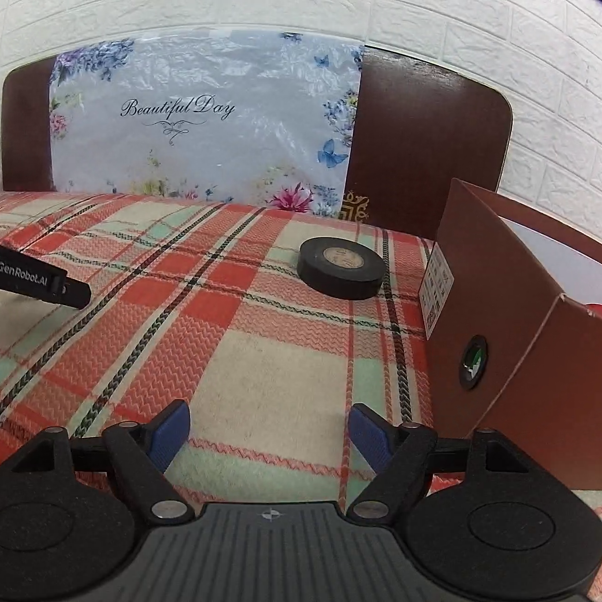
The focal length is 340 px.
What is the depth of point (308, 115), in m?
0.354
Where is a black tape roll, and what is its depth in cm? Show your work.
Location: (339, 268)
Endpoints: (299, 254), (381, 282)
Size in the image = √((381 - 299)² + (282 - 254)²) = 87 px
Actual size ≈ 6.9 cm
Depth = focal length × actual size / size in the image = 340 × 6.9 / 87 = 27.0 cm
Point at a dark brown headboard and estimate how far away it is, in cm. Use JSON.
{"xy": [429, 126], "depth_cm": 33.2}
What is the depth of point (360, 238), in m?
0.348
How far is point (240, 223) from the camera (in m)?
0.343
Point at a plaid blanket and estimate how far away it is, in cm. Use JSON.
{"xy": [200, 312], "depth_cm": 21.5}
